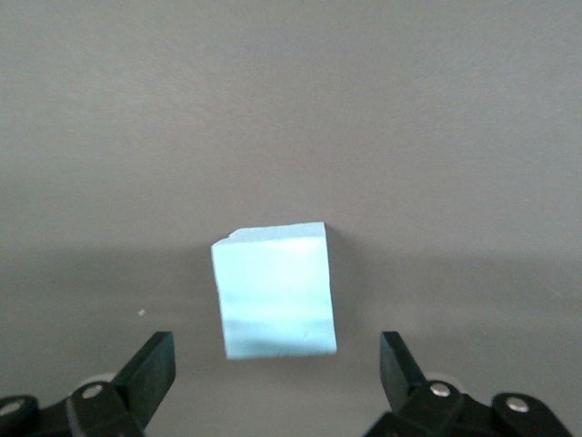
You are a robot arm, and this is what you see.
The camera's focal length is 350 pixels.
depth reading for the spot at (x=4, y=253): 24.1 centimeters
the spot at (x=334, y=309) or the spot at (x=222, y=243) farther away: The spot at (x=334, y=309)
depth reading for the spot at (x=258, y=198): 22.9 centimeters
Distance (the spot at (x=128, y=252), the spot at (x=334, y=309)): 14.4 centimeters
camera range to the spot at (x=128, y=252): 23.7 centimeters
viewer distance to the spot at (x=4, y=252): 24.1 centimeters
3D distance between the spot at (x=4, y=253) and the spot at (x=340, y=181): 23.6 centimeters
